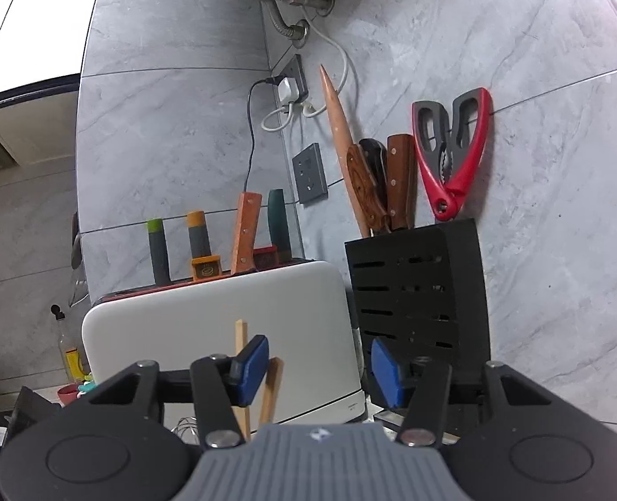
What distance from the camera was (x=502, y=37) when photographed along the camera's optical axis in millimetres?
227

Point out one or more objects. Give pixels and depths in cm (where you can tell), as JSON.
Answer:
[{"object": "black block", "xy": [420, 294], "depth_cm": 32.0}, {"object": "chopstick tops", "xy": [241, 333]}, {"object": "white appliance", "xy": [220, 329], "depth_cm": 40.0}]

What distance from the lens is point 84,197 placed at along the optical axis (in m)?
0.46

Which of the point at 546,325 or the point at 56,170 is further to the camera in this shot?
the point at 56,170

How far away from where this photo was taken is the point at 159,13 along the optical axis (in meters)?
0.53

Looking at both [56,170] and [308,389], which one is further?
[56,170]

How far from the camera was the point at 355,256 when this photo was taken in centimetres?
40.7

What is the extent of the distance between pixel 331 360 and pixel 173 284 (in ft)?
0.82

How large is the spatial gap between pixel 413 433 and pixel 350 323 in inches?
17.37

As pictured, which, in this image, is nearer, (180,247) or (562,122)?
(562,122)

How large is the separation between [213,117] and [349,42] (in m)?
0.29

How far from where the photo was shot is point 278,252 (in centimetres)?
50.5

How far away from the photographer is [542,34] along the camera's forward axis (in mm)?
191

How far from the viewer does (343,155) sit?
41.0 cm

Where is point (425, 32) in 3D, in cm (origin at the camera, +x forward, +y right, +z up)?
(30.3, 13.1, 25.2)

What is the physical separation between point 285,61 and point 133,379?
646 millimetres

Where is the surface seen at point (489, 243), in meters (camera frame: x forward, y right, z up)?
(0.296, 0.180, 0.008)

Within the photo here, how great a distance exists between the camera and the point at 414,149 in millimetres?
355
